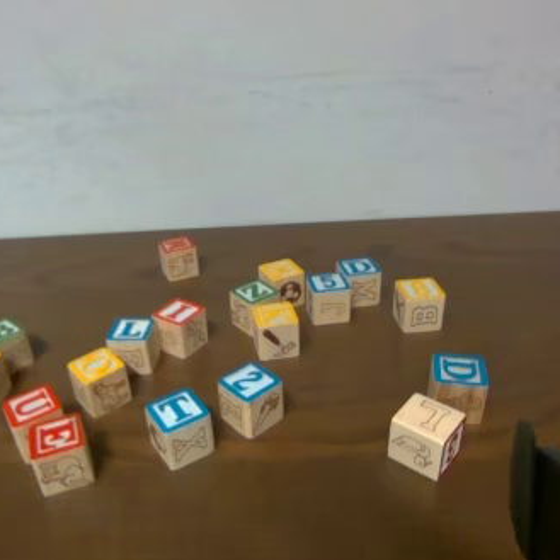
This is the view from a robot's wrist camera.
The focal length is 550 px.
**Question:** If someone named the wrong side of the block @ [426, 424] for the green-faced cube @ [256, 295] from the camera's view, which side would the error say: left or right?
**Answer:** right

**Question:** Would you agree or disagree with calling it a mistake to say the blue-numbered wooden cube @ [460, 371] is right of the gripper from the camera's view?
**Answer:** disagree

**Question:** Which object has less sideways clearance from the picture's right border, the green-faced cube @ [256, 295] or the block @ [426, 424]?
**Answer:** the block

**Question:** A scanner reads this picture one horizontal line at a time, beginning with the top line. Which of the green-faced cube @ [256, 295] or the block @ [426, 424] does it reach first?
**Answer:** the green-faced cube

